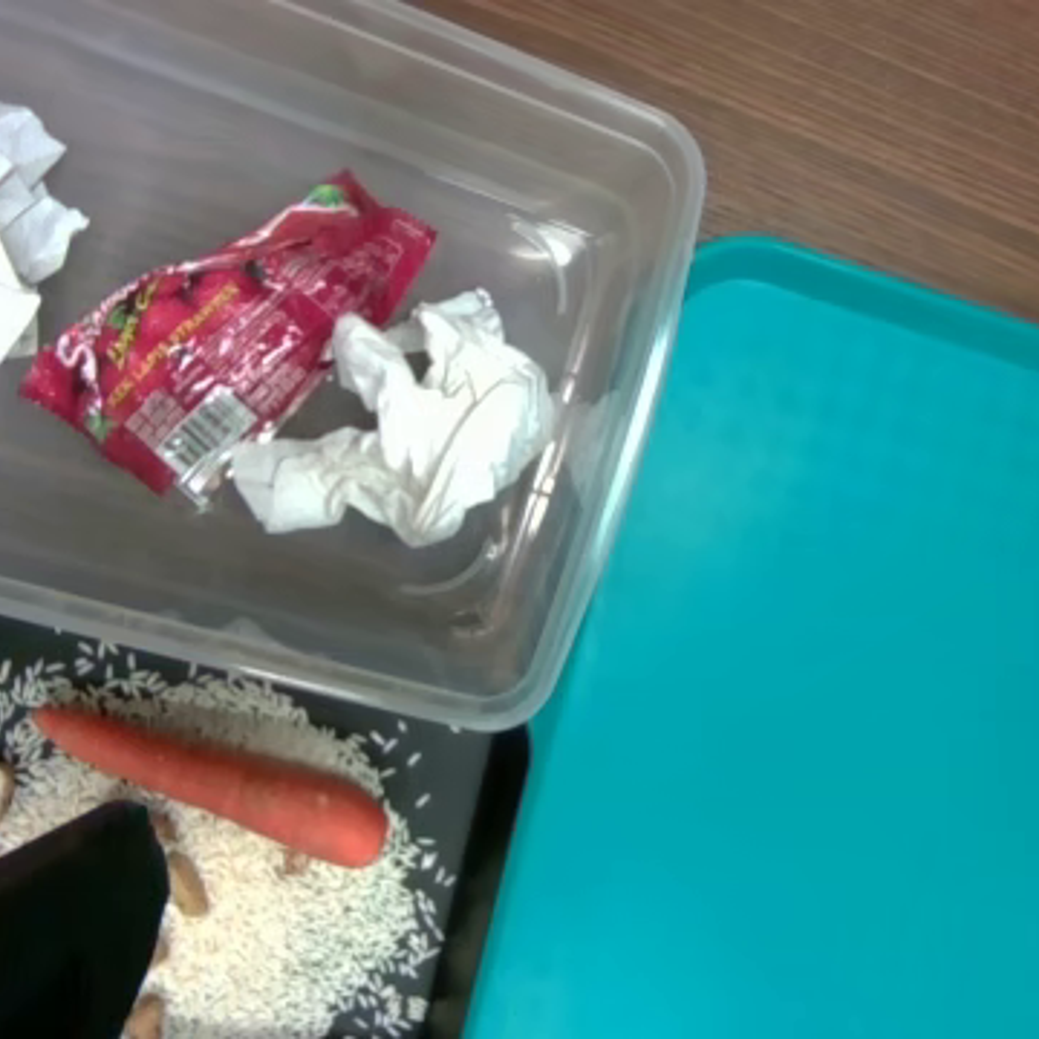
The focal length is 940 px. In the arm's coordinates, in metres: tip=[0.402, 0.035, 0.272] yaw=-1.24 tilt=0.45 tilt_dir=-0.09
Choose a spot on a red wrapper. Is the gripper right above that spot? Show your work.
Red wrapper: pixel (189, 365)
Where the gripper would land: (473, 572)
Error right in the image ≈ -0.098 m
Error up in the image ≈ 0.075 m
Image right, in the arm's axes = (cos(yaw), sin(yaw)) = (cos(-1.24), sin(-1.24)) = (0.325, -0.946)
Image up, in the arm's axes = (-sin(yaw), cos(yaw)) = (0.946, 0.325)
Move = error right · image right + error up · image up = -0.098 · (0.325, -0.946) + 0.075 · (0.946, 0.325) = (0.039, 0.117) m
Target = tip + move = (0.402, 0.035) + (0.039, 0.117) = (0.441, 0.152) m
Length of the move = √(0.039² + 0.117²) = 0.123 m
Lined up (within 0.02 m)? 0.123 ≥ 0.02, so no
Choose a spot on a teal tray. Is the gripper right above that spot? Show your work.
Teal tray: pixel (907, 650)
Where the gripper would land: (473, 572)
Error right in the image ≈ 0.184 m
Error up in the image ≈ -0.036 m
Image right, in the arm's axes = (cos(yaw), sin(yaw)) = (cos(-1.24), sin(-1.24)) = (0.325, -0.946)
Image up, in the arm's axes = (-sin(yaw), cos(yaw)) = (0.946, 0.325)
Move = error right · image right + error up · image up = 0.184 · (0.325, -0.946) + (-0.036) · (0.946, 0.325) = (0.026, -0.186) m
Target = tip + move = (0.402, 0.035) + (0.026, -0.186) = (0.428, -0.151) m
Length of the move = √(0.026² + (-0.186)²) = 0.188 m
Lined up (within 0.02 m)? 0.188 ≥ 0.02, so no
